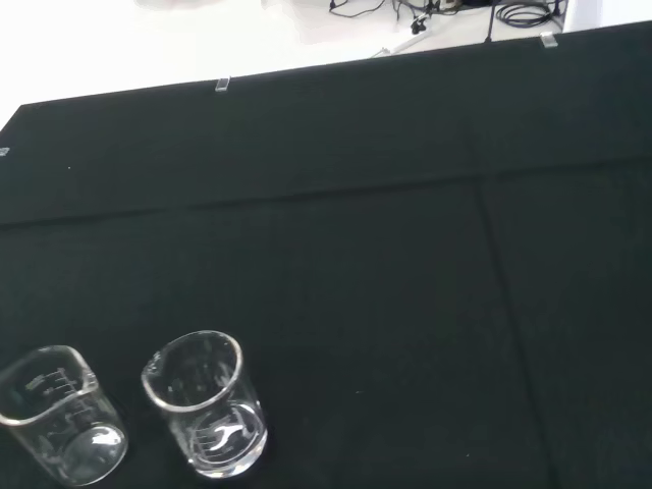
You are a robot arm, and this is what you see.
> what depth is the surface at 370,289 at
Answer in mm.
601 millimetres
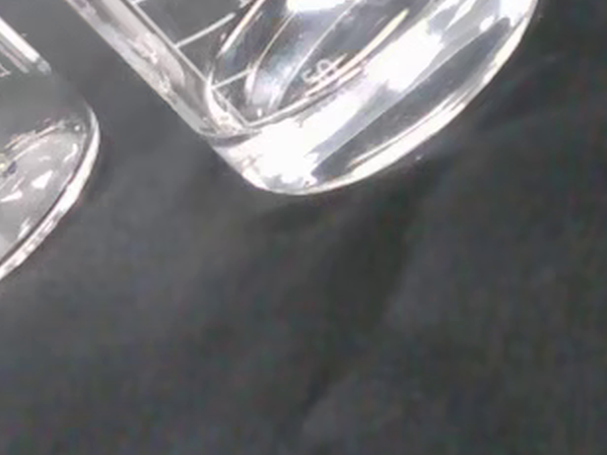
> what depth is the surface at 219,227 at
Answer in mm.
206 millimetres
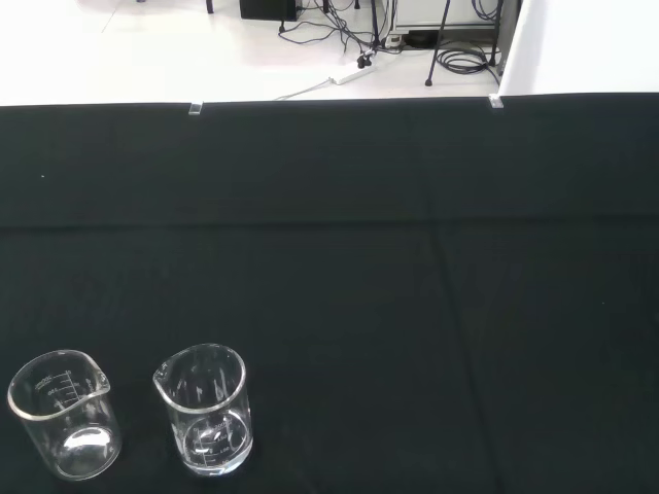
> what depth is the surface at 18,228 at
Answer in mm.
793 millimetres
